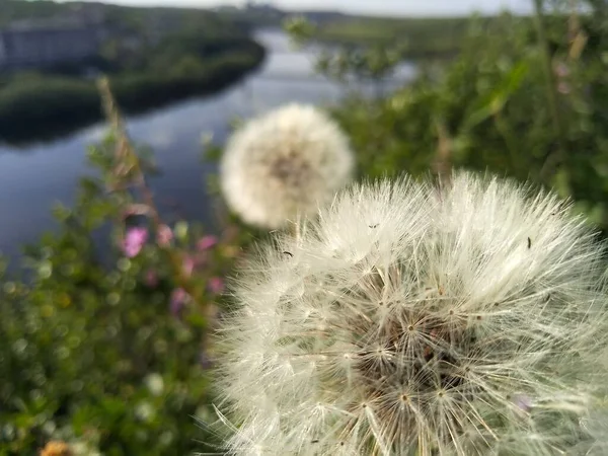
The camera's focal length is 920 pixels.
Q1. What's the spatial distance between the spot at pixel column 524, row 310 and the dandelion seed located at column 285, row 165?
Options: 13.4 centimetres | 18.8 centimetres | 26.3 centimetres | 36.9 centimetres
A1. 13.4 centimetres

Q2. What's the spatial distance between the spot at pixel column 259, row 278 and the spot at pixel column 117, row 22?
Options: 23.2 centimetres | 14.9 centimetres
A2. 23.2 centimetres

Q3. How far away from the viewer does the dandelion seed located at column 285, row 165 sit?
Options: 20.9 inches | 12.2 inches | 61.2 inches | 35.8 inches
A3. 12.2 inches

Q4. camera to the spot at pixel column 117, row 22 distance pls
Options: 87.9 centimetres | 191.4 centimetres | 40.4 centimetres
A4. 40.4 centimetres

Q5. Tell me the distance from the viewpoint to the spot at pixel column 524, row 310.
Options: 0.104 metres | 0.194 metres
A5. 0.194 metres

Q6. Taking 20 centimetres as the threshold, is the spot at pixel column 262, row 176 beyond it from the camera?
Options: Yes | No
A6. Yes

